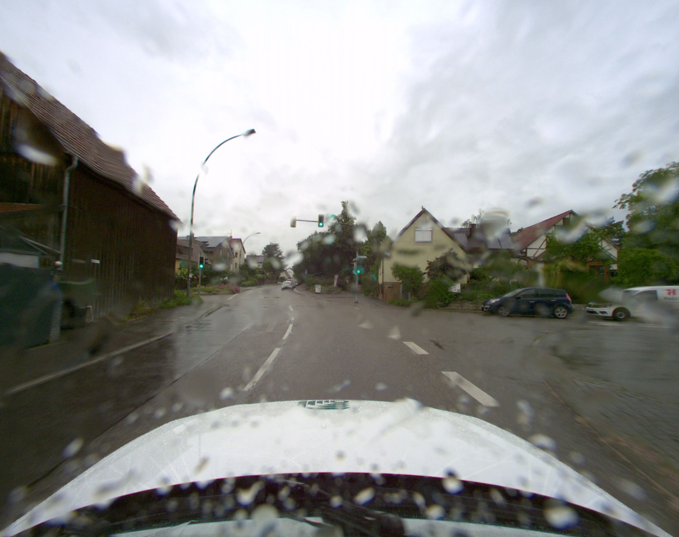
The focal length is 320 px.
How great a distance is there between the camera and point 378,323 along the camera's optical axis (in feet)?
39.8

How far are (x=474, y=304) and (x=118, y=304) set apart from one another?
789 inches

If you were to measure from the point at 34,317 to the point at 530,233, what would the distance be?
145 feet

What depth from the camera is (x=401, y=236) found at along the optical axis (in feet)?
89.8

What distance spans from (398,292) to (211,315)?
16.8 meters

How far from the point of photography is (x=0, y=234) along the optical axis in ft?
18.5

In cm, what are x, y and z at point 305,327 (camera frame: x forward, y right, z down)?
(1061, -118, 200)

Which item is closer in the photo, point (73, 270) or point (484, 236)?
point (73, 270)

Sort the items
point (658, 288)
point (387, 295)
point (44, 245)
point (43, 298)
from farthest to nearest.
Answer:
point (387, 295) → point (658, 288) → point (44, 245) → point (43, 298)

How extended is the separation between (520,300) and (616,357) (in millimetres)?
11766

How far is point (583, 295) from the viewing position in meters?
20.2

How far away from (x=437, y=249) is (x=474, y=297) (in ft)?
21.7

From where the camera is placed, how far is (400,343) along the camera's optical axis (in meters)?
8.24

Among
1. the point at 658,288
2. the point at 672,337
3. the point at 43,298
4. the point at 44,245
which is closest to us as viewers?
the point at 43,298

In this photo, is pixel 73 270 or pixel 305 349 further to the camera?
pixel 73 270

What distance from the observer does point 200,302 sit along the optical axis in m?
18.0

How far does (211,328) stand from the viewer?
1024cm

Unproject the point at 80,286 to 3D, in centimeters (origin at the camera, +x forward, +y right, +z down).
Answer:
(956, -829, 56)

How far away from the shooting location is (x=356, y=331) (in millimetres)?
10271

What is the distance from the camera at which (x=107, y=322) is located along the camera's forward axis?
10.1m

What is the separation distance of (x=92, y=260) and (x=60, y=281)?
3943mm

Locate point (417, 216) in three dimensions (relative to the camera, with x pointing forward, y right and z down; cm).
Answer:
(2735, 654, -431)
